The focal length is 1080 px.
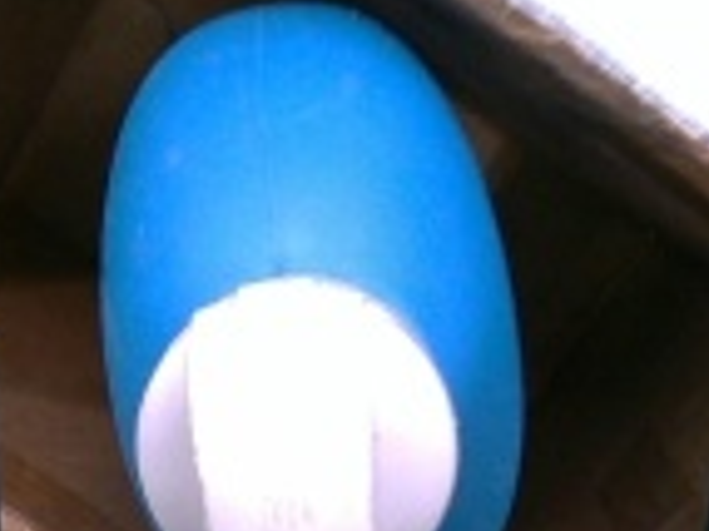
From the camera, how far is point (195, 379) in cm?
9.9

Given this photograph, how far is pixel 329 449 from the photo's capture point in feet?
0.319

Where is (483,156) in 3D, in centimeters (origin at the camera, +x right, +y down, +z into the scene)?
(3.3, -2.8, 29.4)

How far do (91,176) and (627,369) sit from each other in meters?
0.149

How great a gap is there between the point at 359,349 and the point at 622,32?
214 millimetres

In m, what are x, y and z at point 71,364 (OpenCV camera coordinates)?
(-0.058, 0.020, 0.216)

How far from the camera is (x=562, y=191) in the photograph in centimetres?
29.4

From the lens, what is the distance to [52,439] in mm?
178

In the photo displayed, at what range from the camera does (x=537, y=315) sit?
299 millimetres

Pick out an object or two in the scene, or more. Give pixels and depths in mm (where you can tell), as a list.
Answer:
- white cap (295, 439): 97 mm
- blue bottle (319, 280)

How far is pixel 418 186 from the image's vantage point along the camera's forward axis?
135mm

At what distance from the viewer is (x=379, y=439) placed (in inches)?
4.04

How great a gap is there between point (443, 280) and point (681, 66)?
0.187m

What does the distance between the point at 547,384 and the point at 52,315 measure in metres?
0.137

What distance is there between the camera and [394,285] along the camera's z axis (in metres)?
0.124
